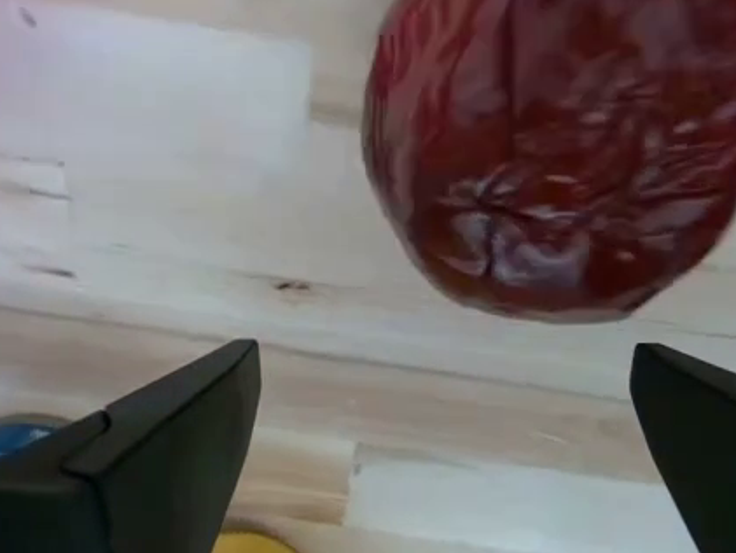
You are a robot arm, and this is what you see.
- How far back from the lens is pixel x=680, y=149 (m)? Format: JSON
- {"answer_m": 0.093}
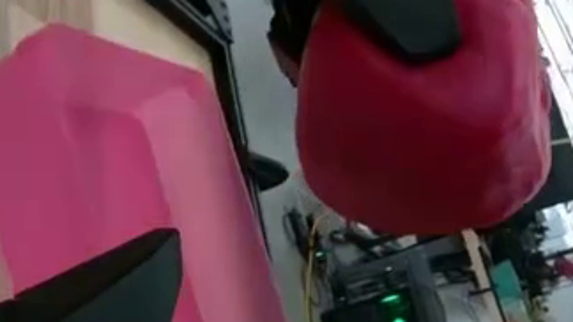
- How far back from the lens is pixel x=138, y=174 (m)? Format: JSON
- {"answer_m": 0.461}
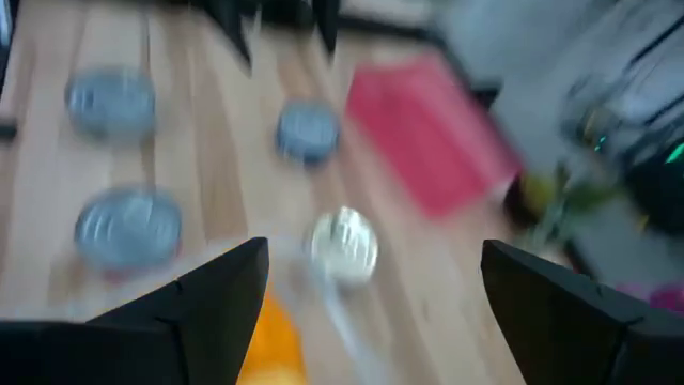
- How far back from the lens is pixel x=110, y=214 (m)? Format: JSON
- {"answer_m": 0.315}
